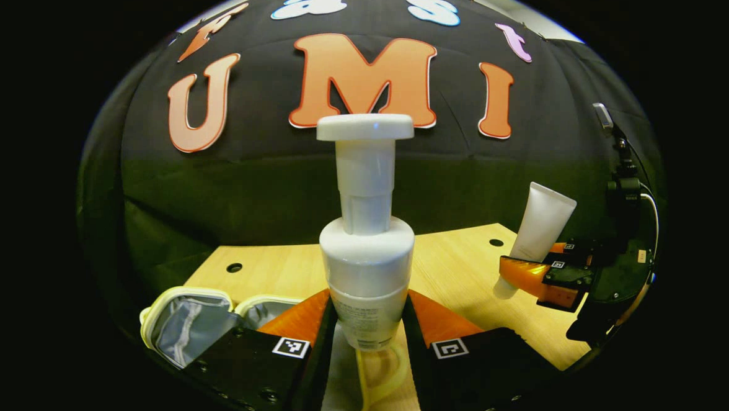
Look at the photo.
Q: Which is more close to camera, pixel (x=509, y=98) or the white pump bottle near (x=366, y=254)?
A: The white pump bottle near (x=366, y=254) is closest.
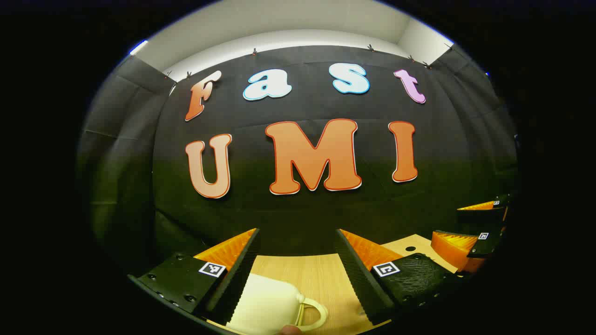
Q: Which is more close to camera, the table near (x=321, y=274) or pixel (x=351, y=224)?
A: The table near (x=321, y=274) is closest.
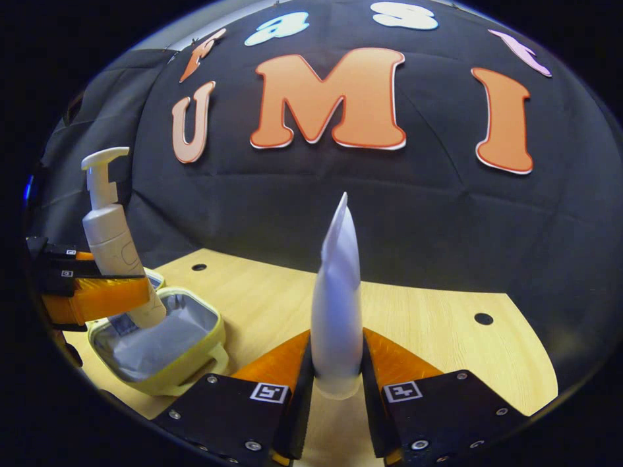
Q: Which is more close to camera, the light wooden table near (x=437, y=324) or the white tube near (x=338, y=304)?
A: The white tube is closest.
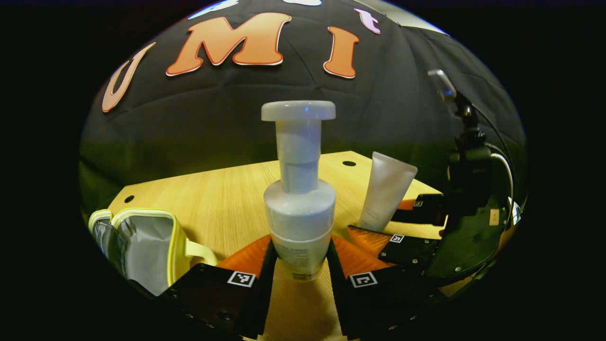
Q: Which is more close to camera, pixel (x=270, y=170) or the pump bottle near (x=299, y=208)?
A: The pump bottle near (x=299, y=208) is closest.
